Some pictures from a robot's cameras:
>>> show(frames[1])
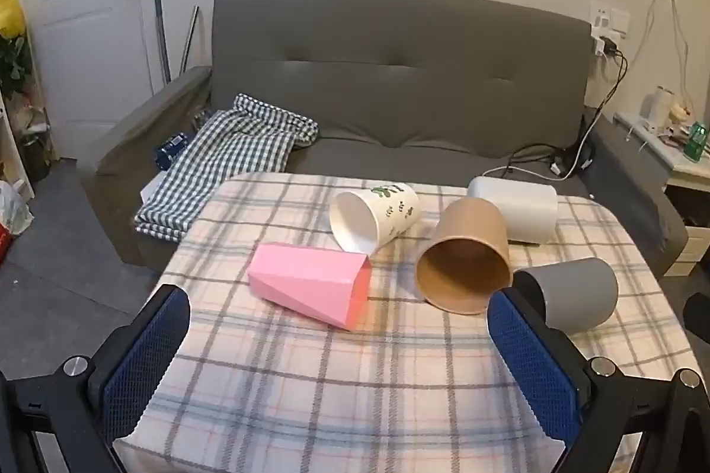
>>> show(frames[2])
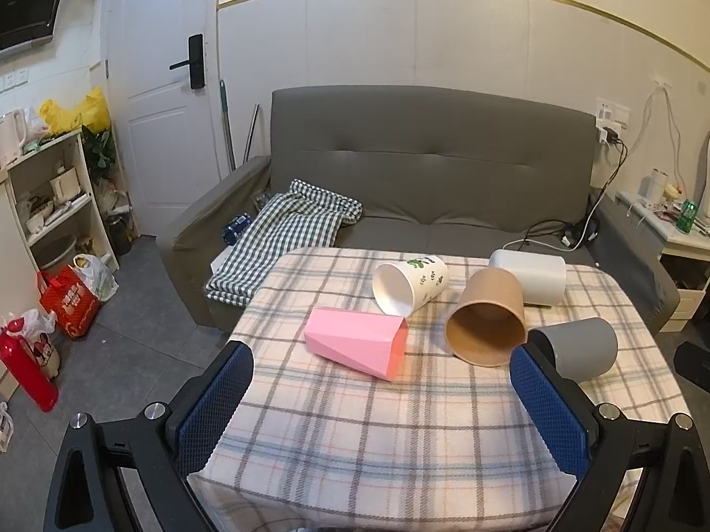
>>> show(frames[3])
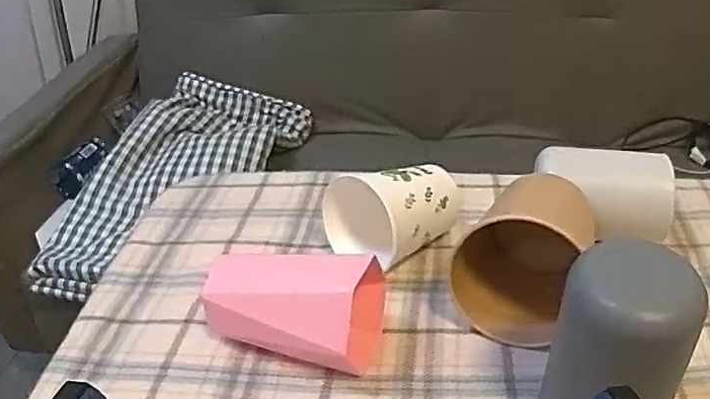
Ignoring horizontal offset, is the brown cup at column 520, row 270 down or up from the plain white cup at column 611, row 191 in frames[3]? down
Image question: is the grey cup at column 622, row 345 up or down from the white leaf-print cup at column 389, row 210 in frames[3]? down
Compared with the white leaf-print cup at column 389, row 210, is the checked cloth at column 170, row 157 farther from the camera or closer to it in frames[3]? farther
